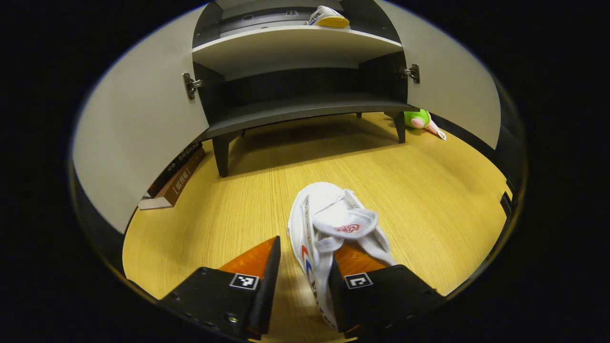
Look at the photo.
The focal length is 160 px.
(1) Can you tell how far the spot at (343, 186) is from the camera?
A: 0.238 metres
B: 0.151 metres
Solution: A: 0.238 metres
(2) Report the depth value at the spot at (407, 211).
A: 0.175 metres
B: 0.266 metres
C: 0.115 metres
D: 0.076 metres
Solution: A: 0.175 metres
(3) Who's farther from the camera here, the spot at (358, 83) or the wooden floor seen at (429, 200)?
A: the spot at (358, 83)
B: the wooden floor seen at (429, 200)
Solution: A: the spot at (358, 83)
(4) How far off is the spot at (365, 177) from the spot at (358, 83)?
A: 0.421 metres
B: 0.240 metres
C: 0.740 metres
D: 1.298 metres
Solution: A: 0.421 metres
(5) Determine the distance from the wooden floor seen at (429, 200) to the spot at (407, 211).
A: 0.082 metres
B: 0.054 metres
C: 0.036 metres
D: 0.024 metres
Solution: B: 0.054 metres
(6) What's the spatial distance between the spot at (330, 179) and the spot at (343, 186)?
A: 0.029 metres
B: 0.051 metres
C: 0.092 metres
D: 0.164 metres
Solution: A: 0.029 metres
